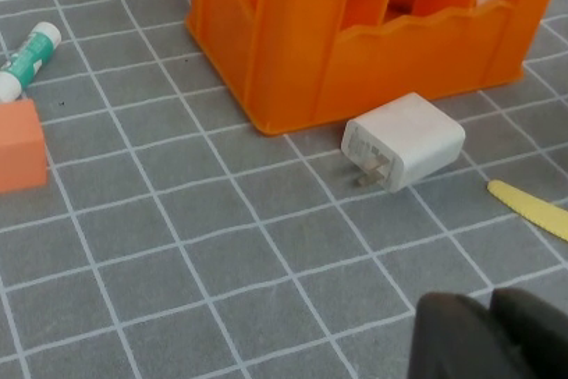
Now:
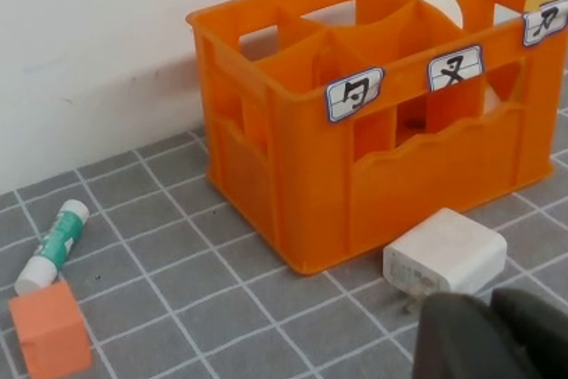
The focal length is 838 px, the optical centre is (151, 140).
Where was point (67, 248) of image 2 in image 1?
[35, 69]
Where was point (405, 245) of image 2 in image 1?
[369, 122]
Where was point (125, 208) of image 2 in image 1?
[98, 41]
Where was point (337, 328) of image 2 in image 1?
[288, 188]
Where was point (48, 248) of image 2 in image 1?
[15, 66]
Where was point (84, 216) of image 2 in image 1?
[56, 41]
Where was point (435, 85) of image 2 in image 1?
out of view
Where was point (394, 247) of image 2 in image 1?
[358, 122]
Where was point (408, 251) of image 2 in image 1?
[371, 128]
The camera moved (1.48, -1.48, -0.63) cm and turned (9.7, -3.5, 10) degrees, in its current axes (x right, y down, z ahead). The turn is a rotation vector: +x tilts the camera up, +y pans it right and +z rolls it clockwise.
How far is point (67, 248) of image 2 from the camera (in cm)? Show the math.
Match in image 1: (35, 69)
Lens distortion: small
Corrected for the turn = (35, 69) rotated by (-9.7, 3.5, -10) degrees = (88, 227)
Parallax in x = 88 - 67 = 21 px
Pixels from centre = 88 - 151 = -63 px
Depth = (focal length * move right - pixels from centre * move ahead) / parallax = (838 * 1.48 - (-63) * (-0.63)) / 21 = (1240.24 - 39.69) / 21 = 1200.55 / 21 = 57.2 cm
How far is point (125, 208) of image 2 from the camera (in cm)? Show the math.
Match in image 1: (98, 41)
Lens distortion: small
Corrected for the turn = (98, 41) rotated by (-9.7, 3.5, -10) degrees = (145, 189)
Parallax in x = 145 - 125 = 20 px
Pixels from centre = 145 - 151 = -6 px
Depth = (focal length * move right - pixels from centre * move ahead) / parallax = (838 * 1.48 - (-6) * (-0.63)) / 20 = (1240.24 - 3.78) / 20 = 1236.46 / 20 = 61.8 cm
